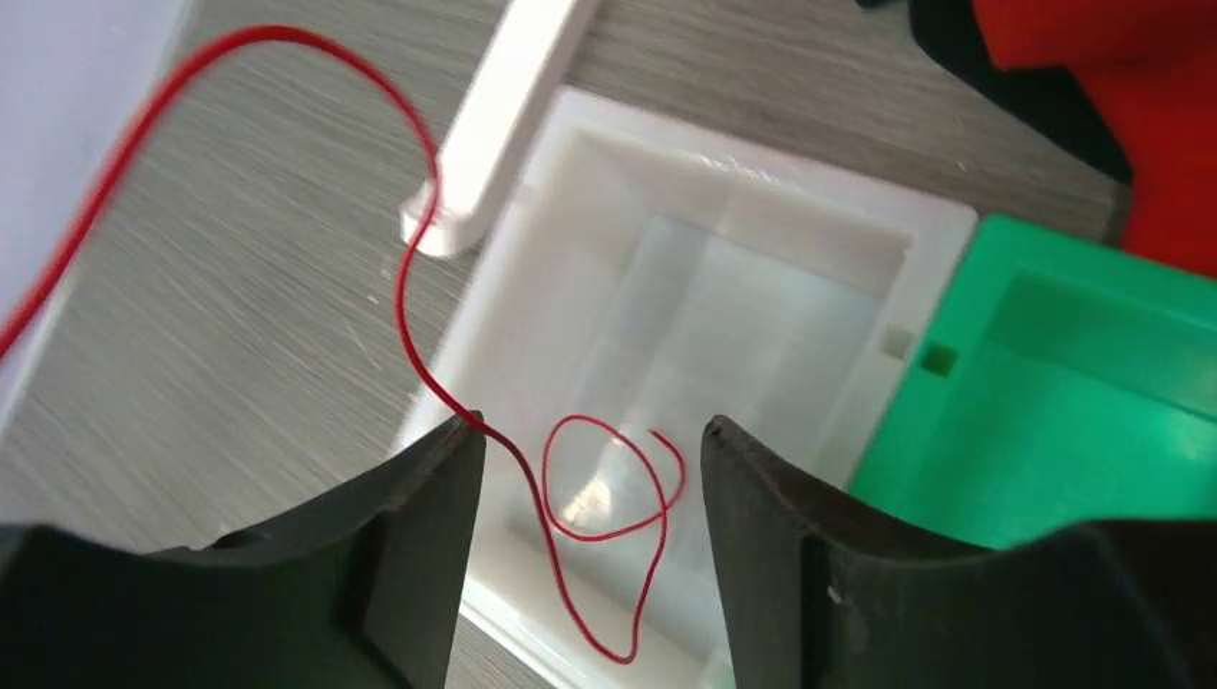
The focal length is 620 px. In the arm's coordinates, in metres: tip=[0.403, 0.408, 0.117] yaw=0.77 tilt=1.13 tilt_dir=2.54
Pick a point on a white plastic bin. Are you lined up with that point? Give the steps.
White plastic bin: at (712, 279)
Spot straight below the gripper: (688, 449)
Gap right in the picture ≈ 0.013 m
Gap up in the picture ≈ 0.064 m
Picture right, in the arm's axes = (cos(yaw), sin(yaw)) = (cos(0.77), sin(0.77)) = (0.718, 0.696)
Picture up, in the arm's axes = (-sin(yaw), cos(yaw)) = (-0.696, 0.718)
Move = gap right * picture right + gap up * picture up = 0.013 * (0.718, 0.696) + 0.064 * (-0.696, 0.718) = (-0.035, 0.055) m
Goal = tip + move = (0.403, 0.408) + (-0.035, 0.055) = (0.368, 0.463) m
Length of the move = sqrt((-0.035)^2 + 0.055^2) = 0.065 m
Lined up (within 0.02 m)? 0.065 >= 0.02, so no
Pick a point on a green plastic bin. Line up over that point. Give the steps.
Green plastic bin: at (1045, 431)
Spot straight below the gripper: (688, 449)
Gap right in the picture ≈ 0.115 m
Gap up in the picture ≈ 0.002 m
Picture right, in the arm's axes = (cos(yaw), sin(yaw)) = (cos(0.77), sin(0.77)) = (0.718, 0.696)
Picture up, in the arm's axes = (-sin(yaw), cos(yaw)) = (-0.696, 0.718)
Move = gap right * picture right + gap up * picture up = 0.115 * (0.718, 0.696) + 0.002 * (-0.696, 0.718) = (0.081, 0.081) m
Goal = tip + move = (0.403, 0.408) + (0.081, 0.081) = (0.484, 0.489) m
Length of the move = sqrt(0.081^2 + 0.081^2) = 0.115 m
Lined up already (within 0.02 m)? 0.115 >= 0.02, so no
